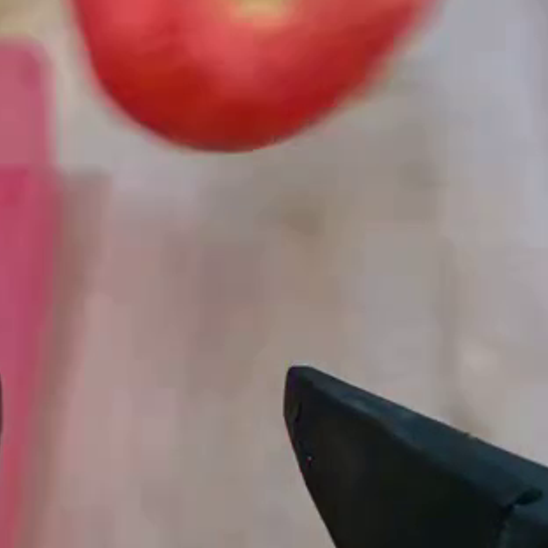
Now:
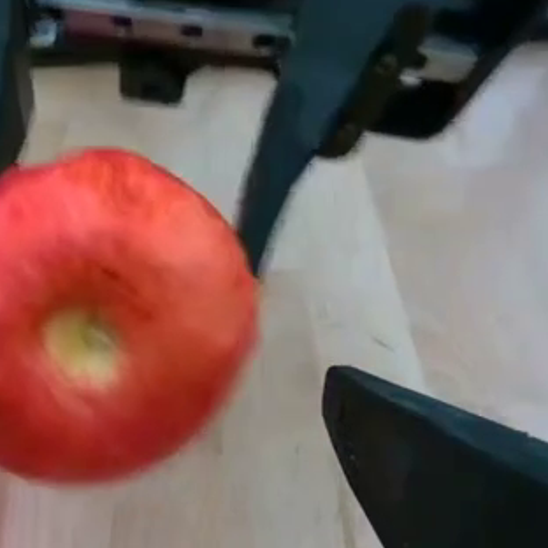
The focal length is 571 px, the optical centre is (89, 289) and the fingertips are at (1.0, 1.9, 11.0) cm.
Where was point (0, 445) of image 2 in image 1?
[144, 91]
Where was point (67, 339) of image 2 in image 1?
out of view
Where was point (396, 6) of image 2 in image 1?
out of view
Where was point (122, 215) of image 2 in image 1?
out of view
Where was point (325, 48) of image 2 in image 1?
out of view
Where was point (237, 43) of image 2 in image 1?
out of view
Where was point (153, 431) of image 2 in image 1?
[311, 89]
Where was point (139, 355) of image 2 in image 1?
out of view
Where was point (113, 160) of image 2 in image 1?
out of view
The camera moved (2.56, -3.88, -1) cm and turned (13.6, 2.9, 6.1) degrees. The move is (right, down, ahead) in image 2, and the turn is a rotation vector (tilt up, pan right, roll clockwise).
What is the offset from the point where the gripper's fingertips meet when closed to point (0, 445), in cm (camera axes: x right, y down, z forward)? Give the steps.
In image 1: (144, 91)
Lens distortion: small
With the camera's turn undone = (144, 91) rotated by (-13.6, -2.9, -6.1) degrees = (100, 231)
Disparity in y = 231 - 445 = -214 px
Pixels from centre = 231 - 289 = -58 px
Depth = (focal length * move down - pixels from centre * move ahead) / disparity = (571 * (-3.88) - (-58) * (-1)) / (-214) = (-2215.48 - 58) / (-214) = -2273.48 / (-214) = 10.6 cm
Right of the camera = (x - centre x) * depth / focal length = (0 - 89) * 10.6 / 571 = -1.7 cm
Down from the camera = (y - centre y) * depth / focal length = (445 - 289) * 10.6 / 571 = 2.9 cm
Offset = (right, down, depth) - fingertips = (-1.7, 2.9, 10.6) - (1.0, 1.9, 11.0) = (-2.7, 1.0, -0.4) cm
Between the fingers? maybe
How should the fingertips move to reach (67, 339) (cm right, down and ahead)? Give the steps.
In image 1: out of view, so can't triangulate
Estimated depth: about 10.6 cm
Right of the camera = (x - centre x) * depth / focal length = (67 - 89) * 10.6 / 571 = -0.4 cm
Down from the camera = (y - centre y) * depth / focal length = (339 - 289) * 10.6 / 571 = 0.9 cm
Offset = (right, down, depth) - fingertips = (-0.4, 0.9, 10.6) - (1.0, 1.9, 11.0) = (-1.4, -1.0, -0.4) cm
Between the fingers? maybe
